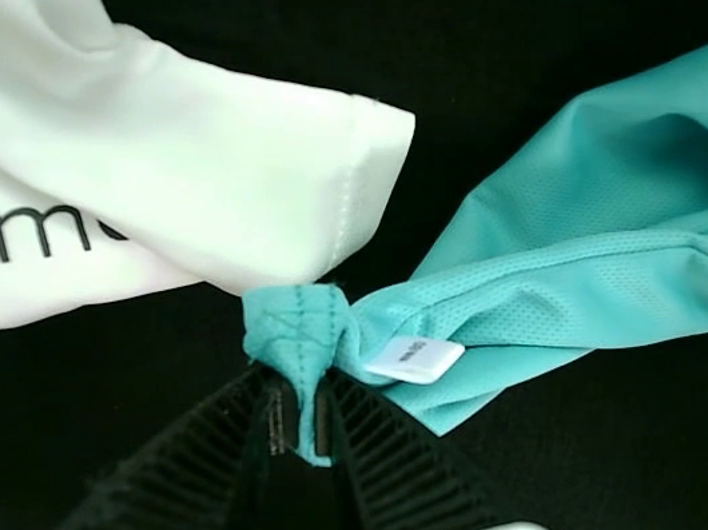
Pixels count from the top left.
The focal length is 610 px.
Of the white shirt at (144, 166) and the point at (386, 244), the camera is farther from the point at (386, 244).
